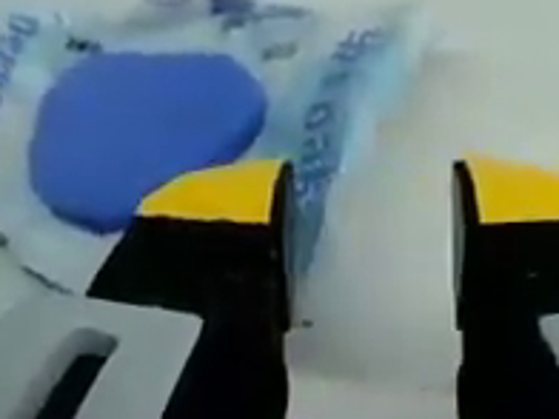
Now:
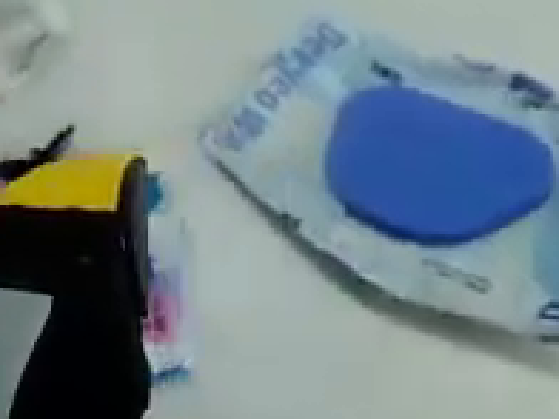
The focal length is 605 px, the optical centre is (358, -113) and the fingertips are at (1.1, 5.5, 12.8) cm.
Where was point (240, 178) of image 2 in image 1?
out of view
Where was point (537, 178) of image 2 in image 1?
[242, 107]
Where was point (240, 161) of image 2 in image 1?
out of view
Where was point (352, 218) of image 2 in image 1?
[57, 218]
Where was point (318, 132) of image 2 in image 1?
[23, 135]
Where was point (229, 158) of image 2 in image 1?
out of view
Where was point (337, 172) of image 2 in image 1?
[41, 172]
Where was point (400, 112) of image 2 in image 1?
[99, 83]
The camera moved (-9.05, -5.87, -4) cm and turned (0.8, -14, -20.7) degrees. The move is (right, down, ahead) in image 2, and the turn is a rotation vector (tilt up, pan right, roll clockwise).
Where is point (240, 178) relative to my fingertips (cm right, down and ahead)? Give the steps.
Match in image 1: out of view, so can't triangulate
Estimated depth ≈ 25.4 cm
Right of the camera ≈ -5.5 cm
Down from the camera ≈ 13.5 cm
From the fingertips = (right, down, depth) - fingertips = (-5.5, 13.5, 25.4) - (1.1, 5.5, 12.8) = (-6.6, 8.0, 12.6) cm
Would the fingertips close on that exact spot? no
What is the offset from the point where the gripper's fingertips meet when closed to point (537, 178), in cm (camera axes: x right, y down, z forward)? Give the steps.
Match in image 1: (242, 107)
Lens distortion: too large to triangulate
Estimated depth ≈ 22.1 cm
Right of the camera ≈ 7.4 cm
Down from the camera ≈ 12.0 cm
From the fingertips = (right, down, depth) - fingertips = (7.4, 12.0, 22.1) - (1.1, 5.5, 12.8) = (6.3, 6.5, 9.3) cm
Would the fingertips close on that exact spot? no
